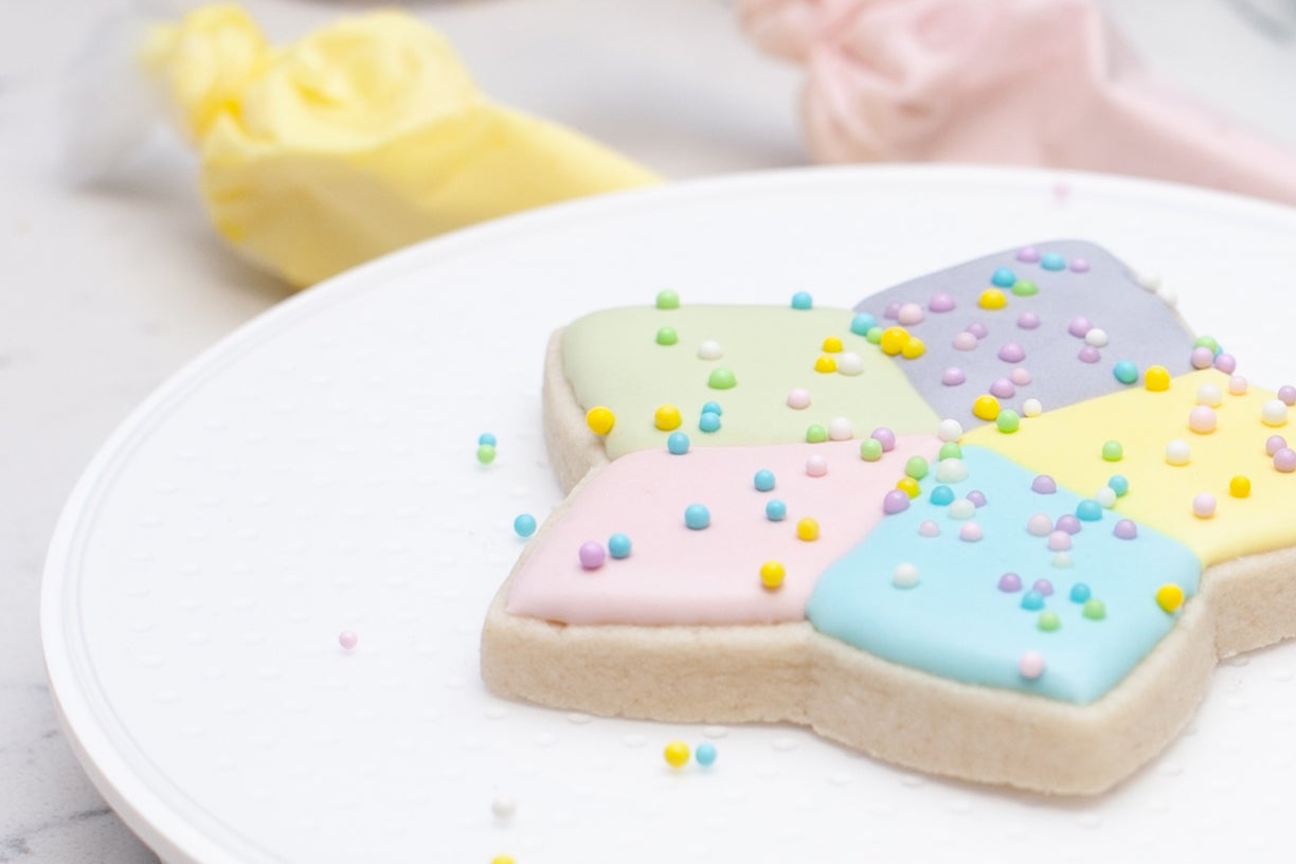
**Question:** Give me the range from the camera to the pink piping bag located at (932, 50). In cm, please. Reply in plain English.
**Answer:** The pink piping bag located at (932, 50) lies at roughly 50.2 cm from the camera.

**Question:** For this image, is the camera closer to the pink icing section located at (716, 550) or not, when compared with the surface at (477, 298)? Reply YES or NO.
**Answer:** YES

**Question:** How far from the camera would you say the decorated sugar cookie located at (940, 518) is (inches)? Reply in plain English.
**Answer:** Seen from the camera, the decorated sugar cookie located at (940, 518) lies at a depth of 14.9 in.

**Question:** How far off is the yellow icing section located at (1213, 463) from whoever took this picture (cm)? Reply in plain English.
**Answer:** The camera is separated from the yellow icing section located at (1213, 463) by 39.0 cm.

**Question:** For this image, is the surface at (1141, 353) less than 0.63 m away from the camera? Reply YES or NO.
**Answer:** YES

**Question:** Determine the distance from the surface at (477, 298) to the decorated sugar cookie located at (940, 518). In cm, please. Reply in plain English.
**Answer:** Taking depth into account, the surface at (477, 298) and the decorated sugar cookie located at (940, 518) are 7.7 cm apart.

